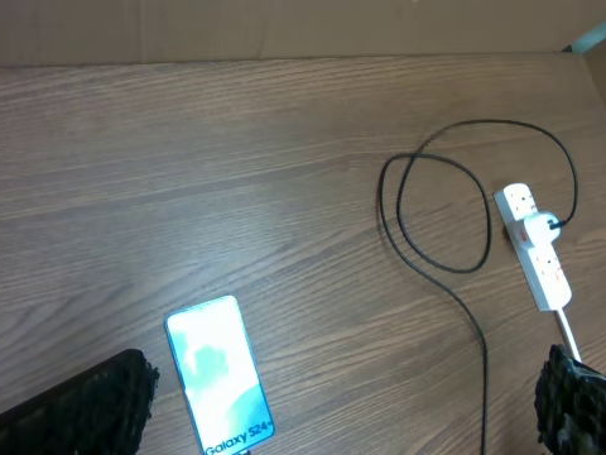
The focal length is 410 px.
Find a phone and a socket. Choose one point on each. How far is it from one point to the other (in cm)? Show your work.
Phone: pixel (227, 403), depth: about 43.2 cm
Socket: pixel (539, 259), depth: about 65.4 cm
Gap across the image: about 45.3 cm
Depth gap = 65.4 - 43.2 = 22.2 cm
Straight-line distance = sqrt(gap across the image^2 + depth gap^2) = sqrt(45.3^2 + 22.2^2) = 50.4 cm
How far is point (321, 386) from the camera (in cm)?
48.6
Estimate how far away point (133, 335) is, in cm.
41.9
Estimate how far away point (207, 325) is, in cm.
44.3
